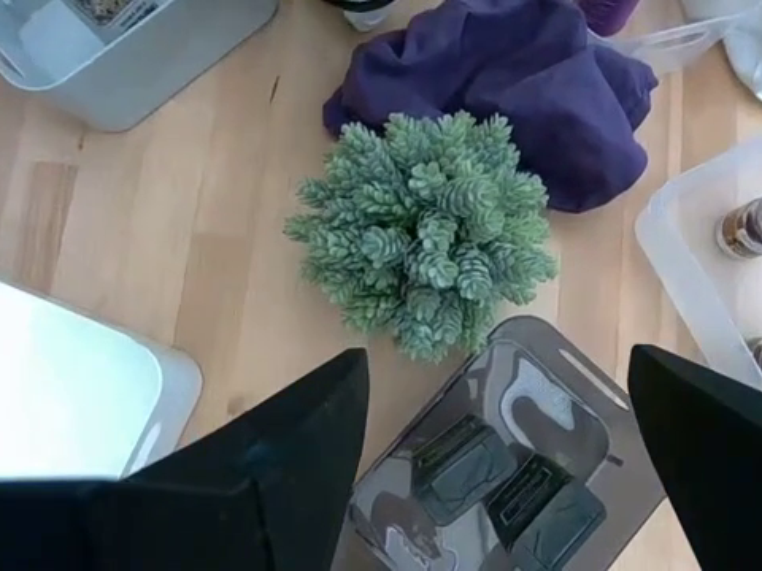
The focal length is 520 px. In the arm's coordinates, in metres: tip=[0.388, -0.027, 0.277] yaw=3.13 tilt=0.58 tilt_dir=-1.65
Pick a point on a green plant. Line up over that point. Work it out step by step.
Green plant: at (423, 246)
Going straight down, the gripper lands at: (444, 394)
Error right in the image ≈ -0.017 m
Error up in the image ≈ 0.071 m
Image right, in the arm's axes = (cos(yaw), sin(yaw)) = (cos(3.13), sin(3.13)) = (-1.000, 0.012)
Image up, in the arm's axes = (-sin(yaw), cos(yaw)) = (-0.012, -1.000)
Move = error right × image right + error up × image up = -0.017 × (-1.000, 0.012) + 0.071 × (-0.012, -1.000) = (0.016, -0.071) m
Target = tip + move = (0.388, -0.027) + (0.016, -0.071) = (0.404, -0.098) m
Length of the move = √(0.016² + (-0.071)²) = 0.073 m
Lined up before the move (within 0.02 m)? 0.073 ≥ 0.02, so no
